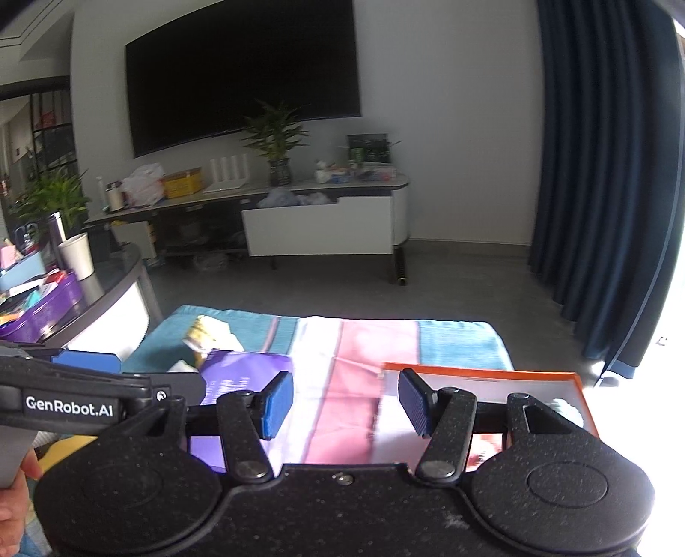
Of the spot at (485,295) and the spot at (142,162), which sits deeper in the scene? spot at (142,162)
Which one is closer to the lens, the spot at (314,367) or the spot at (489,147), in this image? spot at (314,367)
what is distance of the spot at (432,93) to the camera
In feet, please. 4.1
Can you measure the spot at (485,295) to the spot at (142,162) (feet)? 6.8
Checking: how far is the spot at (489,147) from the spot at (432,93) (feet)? 1.3
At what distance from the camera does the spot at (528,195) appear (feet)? 4.6
